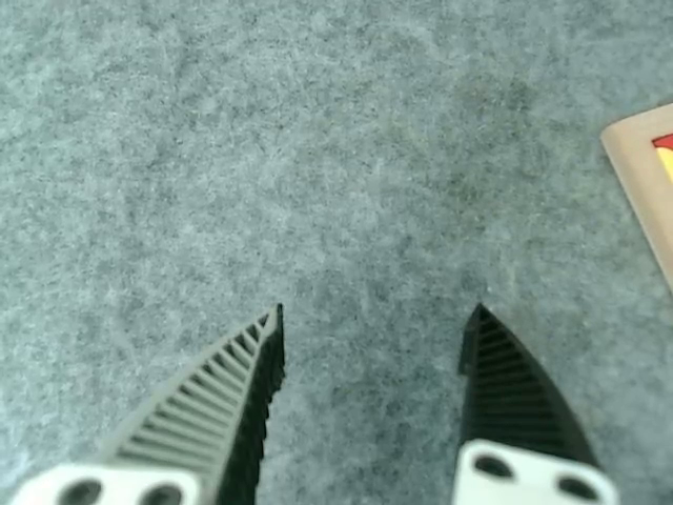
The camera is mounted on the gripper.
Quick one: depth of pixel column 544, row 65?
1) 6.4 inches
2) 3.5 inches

1) 6.4 inches

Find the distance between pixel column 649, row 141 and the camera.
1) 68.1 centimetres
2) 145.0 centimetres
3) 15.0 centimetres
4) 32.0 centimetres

3) 15.0 centimetres

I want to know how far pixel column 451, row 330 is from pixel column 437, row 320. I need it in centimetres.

0.5 centimetres.

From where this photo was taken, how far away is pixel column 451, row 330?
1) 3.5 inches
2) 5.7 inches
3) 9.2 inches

2) 5.7 inches

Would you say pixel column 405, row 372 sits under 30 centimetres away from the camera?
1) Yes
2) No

1) Yes

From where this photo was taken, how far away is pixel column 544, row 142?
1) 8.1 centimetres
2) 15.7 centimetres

2) 15.7 centimetres

